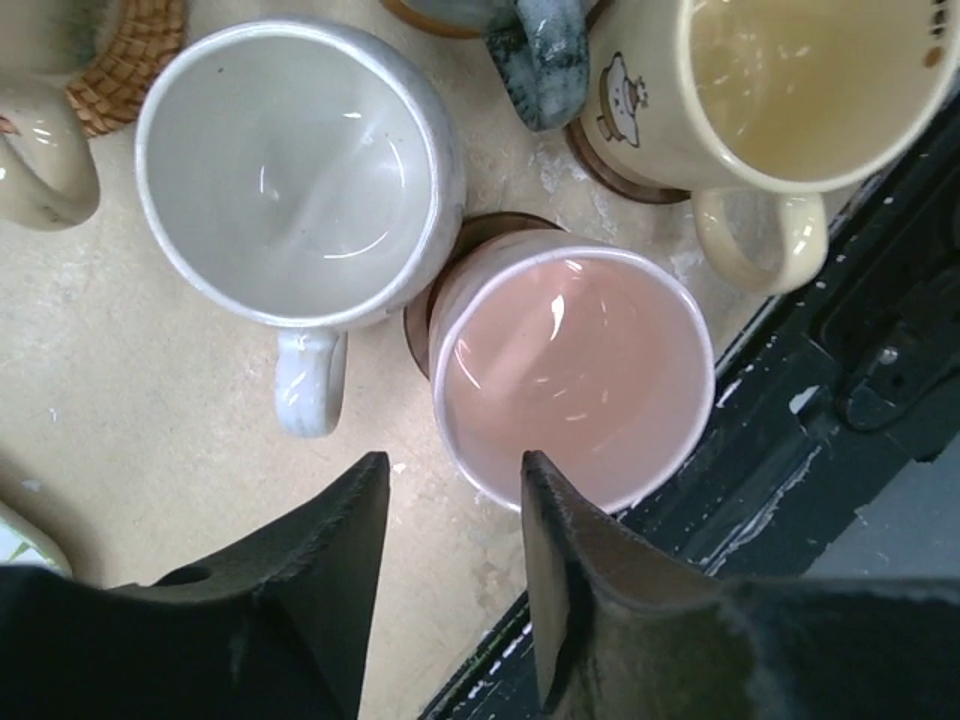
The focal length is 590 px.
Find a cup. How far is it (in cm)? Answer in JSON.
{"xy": [572, 368], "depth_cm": 25.6}
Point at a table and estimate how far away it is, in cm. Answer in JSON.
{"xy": [149, 450], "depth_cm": 26.4}
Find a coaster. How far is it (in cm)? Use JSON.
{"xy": [419, 323], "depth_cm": 25.5}
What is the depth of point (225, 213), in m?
0.190
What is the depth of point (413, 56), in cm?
22.9
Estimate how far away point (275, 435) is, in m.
0.269
